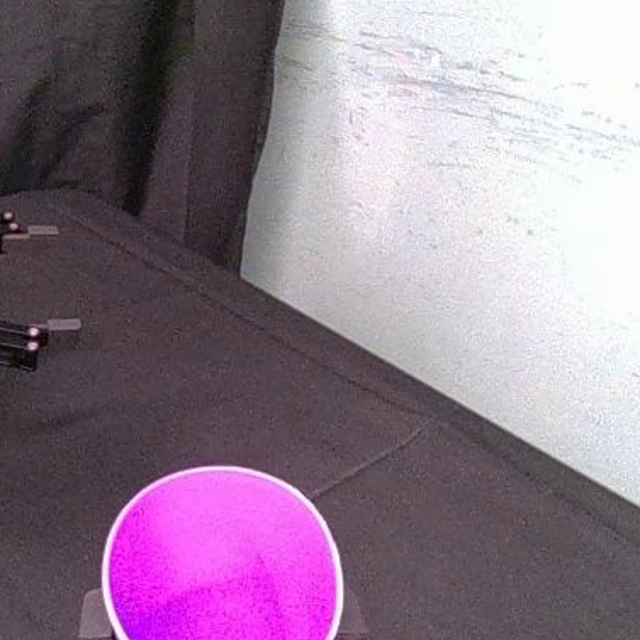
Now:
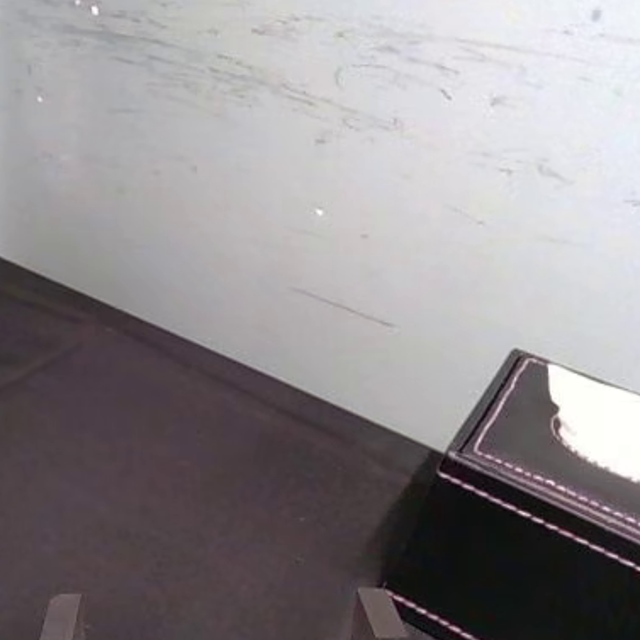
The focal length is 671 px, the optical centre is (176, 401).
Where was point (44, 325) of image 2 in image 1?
[375, 411]
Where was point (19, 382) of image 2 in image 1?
[356, 478]
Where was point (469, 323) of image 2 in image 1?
out of view
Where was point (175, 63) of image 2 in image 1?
[525, 119]
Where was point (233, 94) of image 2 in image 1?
[595, 154]
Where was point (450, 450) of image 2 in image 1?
out of view
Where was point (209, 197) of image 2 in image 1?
[543, 264]
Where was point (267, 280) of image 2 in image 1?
[604, 362]
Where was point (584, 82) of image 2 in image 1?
out of view
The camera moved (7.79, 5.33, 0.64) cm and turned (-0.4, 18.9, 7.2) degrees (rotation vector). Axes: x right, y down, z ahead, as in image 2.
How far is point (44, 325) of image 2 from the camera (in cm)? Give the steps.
Match in image 1: (375, 411)
Lens distortion: small
With the camera's turn undone = (375, 411) rotated by (0.4, -18.9, -7.2) degrees = (148, 396)
Shift in x = 148 - 44 = 104 px
Pixels from centre = 148 - 176 = -28 px
Depth = (focal length * move right - pixels from centre * move ahead) / shift = (671 * 7.79 - (-28) * 0.64) / 104 = (5227.09 - (-17.92)) / 104 = 5245.01 / 104 = 50.4 cm
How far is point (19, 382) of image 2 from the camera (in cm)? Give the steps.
Match in image 1: (356, 478)
Lens distortion: small
With the camera's turn undone = (356, 478) rotated by (0.4, -18.9, -7.2) degrees = (139, 462)
Shift in x = 139 - 19 = 120 px
Pixels from centre = 139 - 176 = -37 px
Depth = (focal length * move right - pixels from centre * move ahead) / shift = (671 * 7.79 - (-37) * 0.64) / 120 = (5227.09 - (-23.68)) / 120 = 5250.77 / 120 = 43.8 cm
